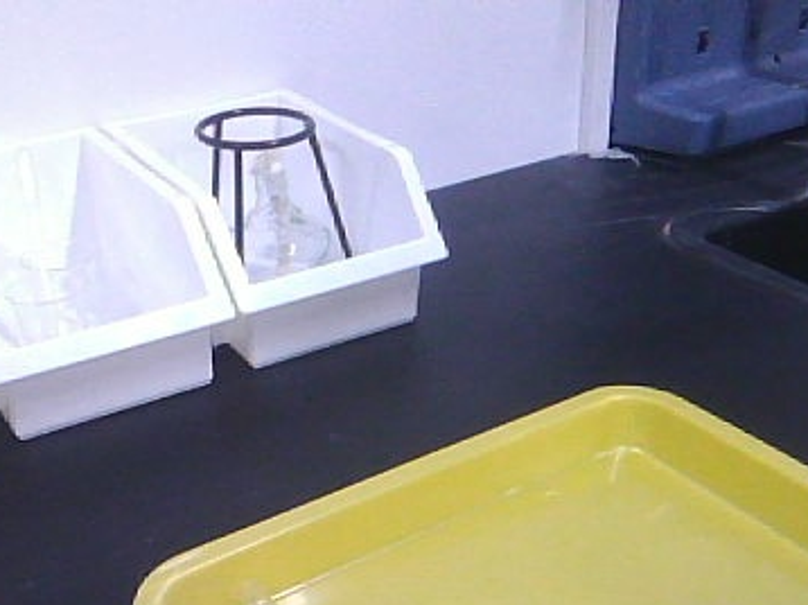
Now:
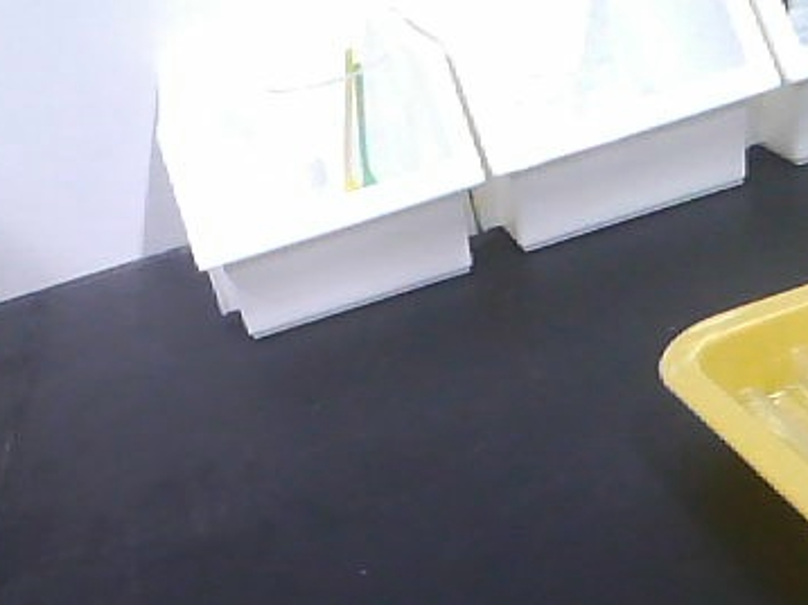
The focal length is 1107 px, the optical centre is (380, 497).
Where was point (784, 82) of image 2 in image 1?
[238, 314]
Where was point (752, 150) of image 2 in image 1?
[219, 349]
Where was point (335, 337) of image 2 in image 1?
out of view
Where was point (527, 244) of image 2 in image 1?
[21, 434]
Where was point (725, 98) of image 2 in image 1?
[191, 325]
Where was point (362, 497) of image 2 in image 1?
out of view
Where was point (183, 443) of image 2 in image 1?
out of view
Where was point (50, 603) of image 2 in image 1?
out of view
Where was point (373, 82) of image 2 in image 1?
out of view
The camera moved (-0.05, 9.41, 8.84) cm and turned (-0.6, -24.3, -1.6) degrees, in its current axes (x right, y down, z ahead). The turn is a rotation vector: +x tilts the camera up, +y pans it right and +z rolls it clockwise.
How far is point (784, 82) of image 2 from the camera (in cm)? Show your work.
Same point in image 1: (238, 314)
Lens distortion: small
Corrected for the turn = (238, 314) rotated by (0.6, 24.3, 1.6) degrees = (724, 297)
Parallax in y = 297 − 82 = 215 px
Pixels from centre = 297 − 497 = -200 px
Depth = (focal length × move down − pixels from centre × move ahead) ÷ parallax = (1107 × 9.41 − (-200) × 8.84) ÷ 215 = (10416.87 − (-1768)) ÷ 215 = 12184.87 ÷ 215 = 56.7 cm
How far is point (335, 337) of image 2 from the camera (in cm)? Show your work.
Same point in image 1: out of view, so can't triangulate
Estimated depth ≈ 59.5 cm
